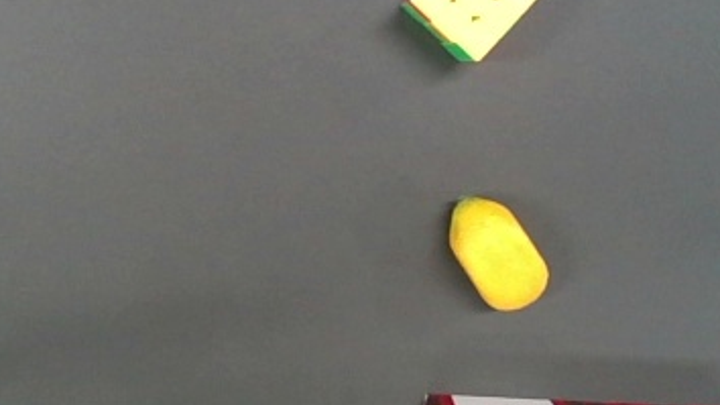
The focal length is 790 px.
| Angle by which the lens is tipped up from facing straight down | 13° |
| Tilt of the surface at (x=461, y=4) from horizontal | 2° |
